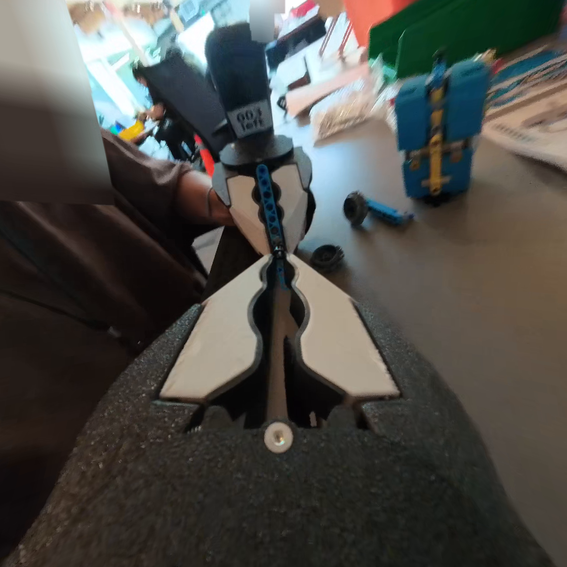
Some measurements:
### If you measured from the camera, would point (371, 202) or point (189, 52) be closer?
point (371, 202)

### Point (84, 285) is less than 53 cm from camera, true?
yes

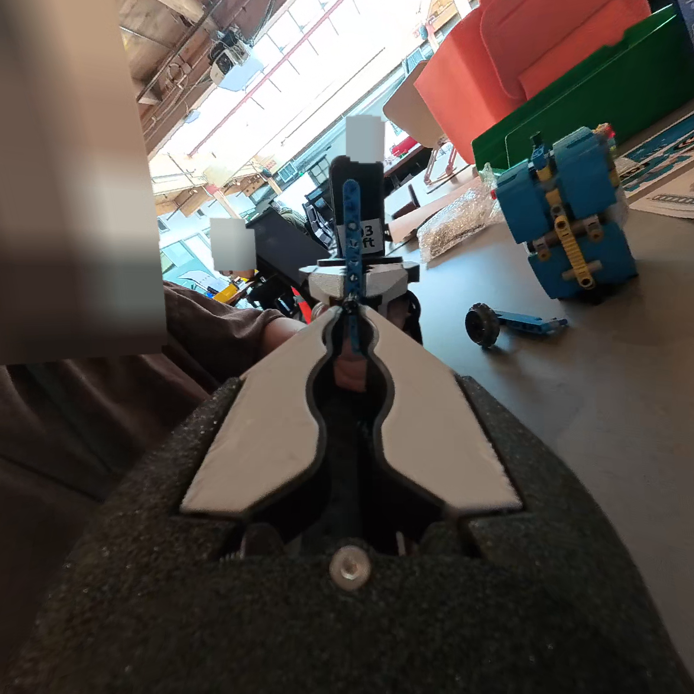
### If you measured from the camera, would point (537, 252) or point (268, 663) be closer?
point (268, 663)

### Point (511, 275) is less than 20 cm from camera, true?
no

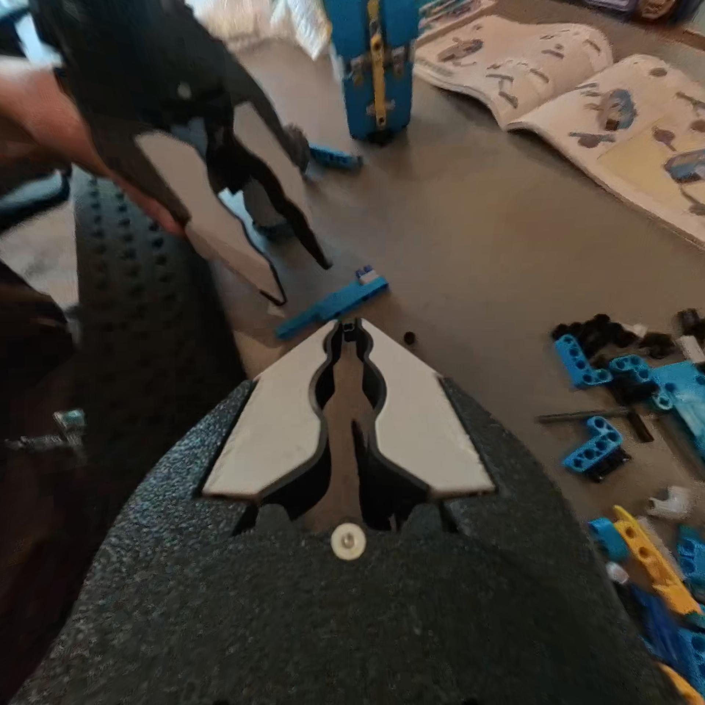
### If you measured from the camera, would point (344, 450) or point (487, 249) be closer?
point (344, 450)

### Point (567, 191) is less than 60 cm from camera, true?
yes

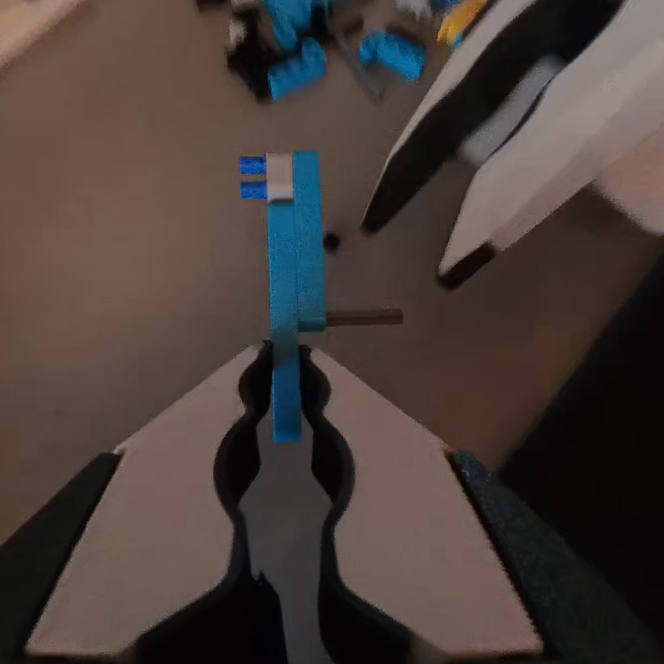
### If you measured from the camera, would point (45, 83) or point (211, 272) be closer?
point (211, 272)

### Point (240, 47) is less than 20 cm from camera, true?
no

